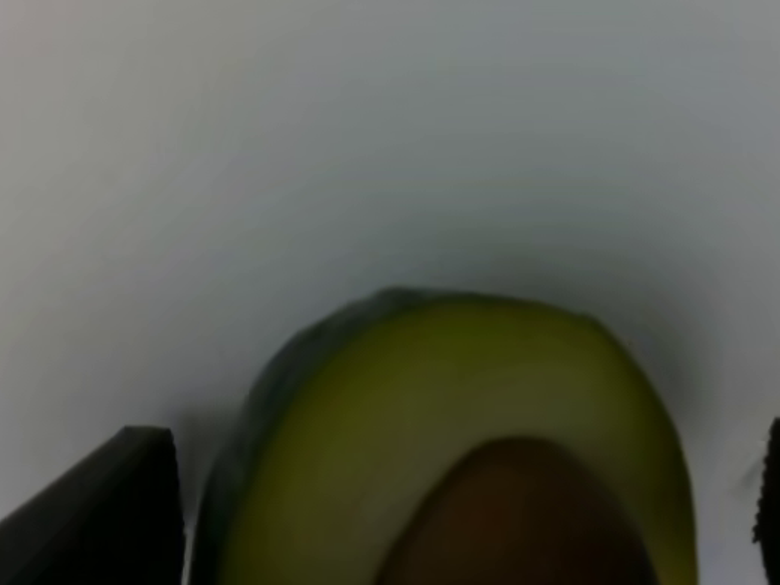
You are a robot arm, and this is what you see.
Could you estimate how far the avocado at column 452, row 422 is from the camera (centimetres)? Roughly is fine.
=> about 10 cm
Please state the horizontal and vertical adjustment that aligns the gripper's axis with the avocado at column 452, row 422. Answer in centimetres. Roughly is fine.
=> 0 cm to the left / 2 cm up
